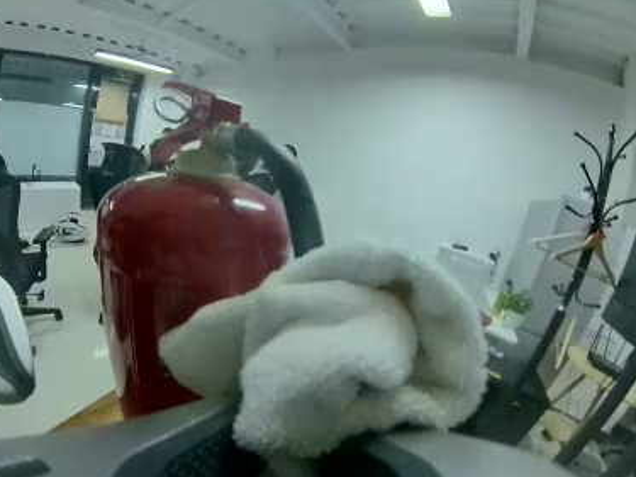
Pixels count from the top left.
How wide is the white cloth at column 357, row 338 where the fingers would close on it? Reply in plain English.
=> About 2.4 inches across.
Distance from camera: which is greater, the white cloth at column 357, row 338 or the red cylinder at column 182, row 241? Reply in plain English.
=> That's the red cylinder.
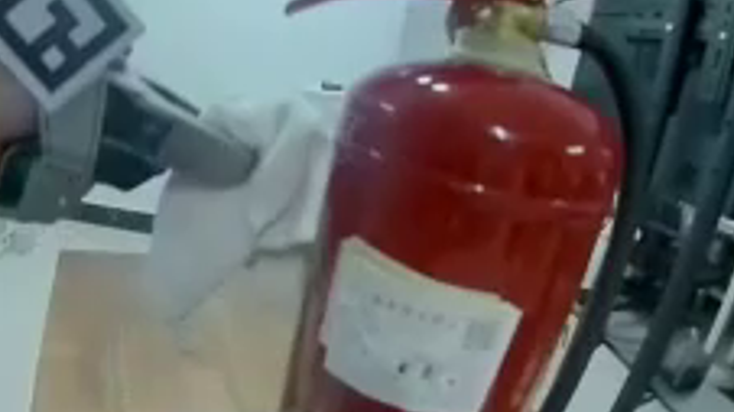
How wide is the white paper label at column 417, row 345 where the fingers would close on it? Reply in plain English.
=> About 2.8 inches across.
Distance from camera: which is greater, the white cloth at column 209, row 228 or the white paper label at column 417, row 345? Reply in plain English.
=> That's the white cloth.
